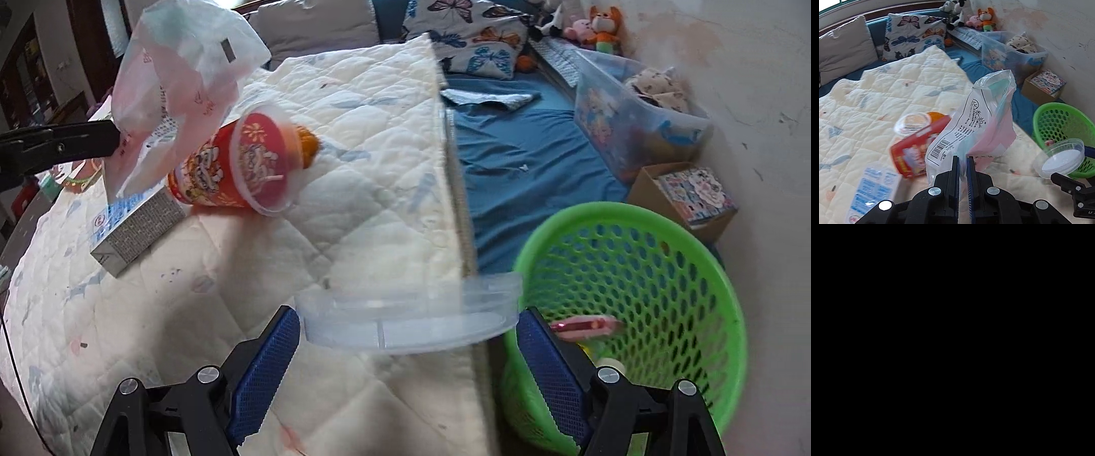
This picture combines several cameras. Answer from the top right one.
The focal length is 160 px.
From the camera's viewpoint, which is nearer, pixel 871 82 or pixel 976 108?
pixel 976 108

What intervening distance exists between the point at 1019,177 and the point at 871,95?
404 mm

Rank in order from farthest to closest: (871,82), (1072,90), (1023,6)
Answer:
(1023,6) → (1072,90) → (871,82)

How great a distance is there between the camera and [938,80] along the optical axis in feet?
1.426

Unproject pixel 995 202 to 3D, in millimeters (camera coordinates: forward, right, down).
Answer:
(66, 19, 44)

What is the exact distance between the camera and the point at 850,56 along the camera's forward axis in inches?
42.60

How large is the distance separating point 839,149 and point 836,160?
0.093 feet

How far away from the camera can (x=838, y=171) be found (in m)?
0.224

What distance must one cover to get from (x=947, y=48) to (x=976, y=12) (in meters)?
0.470

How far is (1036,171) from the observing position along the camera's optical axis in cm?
23.3

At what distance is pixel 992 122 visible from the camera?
0.409 feet

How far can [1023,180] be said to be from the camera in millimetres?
235

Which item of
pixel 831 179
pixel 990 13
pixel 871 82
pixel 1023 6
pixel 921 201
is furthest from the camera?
pixel 990 13

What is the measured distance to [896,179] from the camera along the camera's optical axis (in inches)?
7.43

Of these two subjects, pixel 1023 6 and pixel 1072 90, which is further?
pixel 1023 6

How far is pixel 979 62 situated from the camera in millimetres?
1186

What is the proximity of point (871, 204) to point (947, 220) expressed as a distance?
0.163m

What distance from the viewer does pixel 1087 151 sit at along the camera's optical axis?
0.194 meters

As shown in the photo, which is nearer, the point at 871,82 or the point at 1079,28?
the point at 871,82

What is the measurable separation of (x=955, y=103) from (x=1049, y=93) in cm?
71.7

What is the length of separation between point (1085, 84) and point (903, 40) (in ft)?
4.765

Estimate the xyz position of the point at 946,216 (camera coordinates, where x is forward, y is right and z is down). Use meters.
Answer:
(0.061, -0.005, 0.048)

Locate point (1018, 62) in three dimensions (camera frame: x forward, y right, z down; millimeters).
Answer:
(864, 365, -299)
